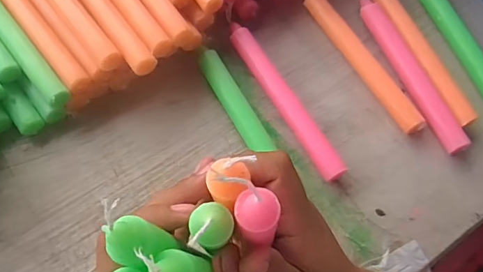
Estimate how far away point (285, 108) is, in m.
0.369
